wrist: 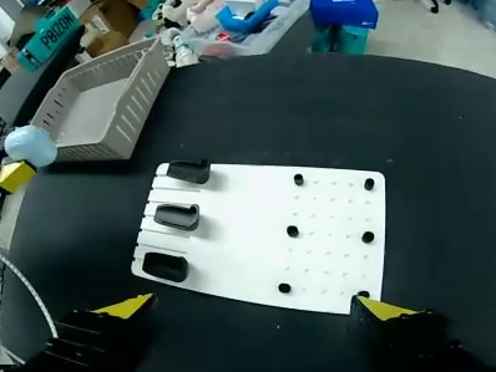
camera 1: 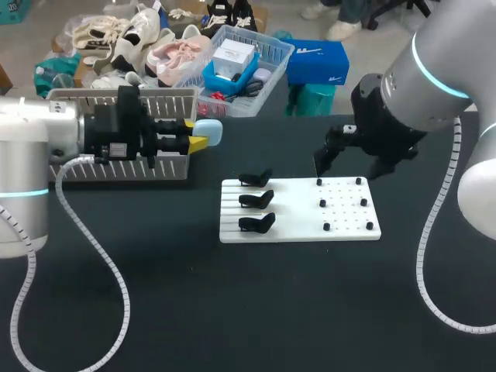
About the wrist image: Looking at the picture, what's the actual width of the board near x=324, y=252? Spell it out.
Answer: sixteen centimetres
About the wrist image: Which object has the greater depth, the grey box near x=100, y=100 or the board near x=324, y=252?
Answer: the grey box
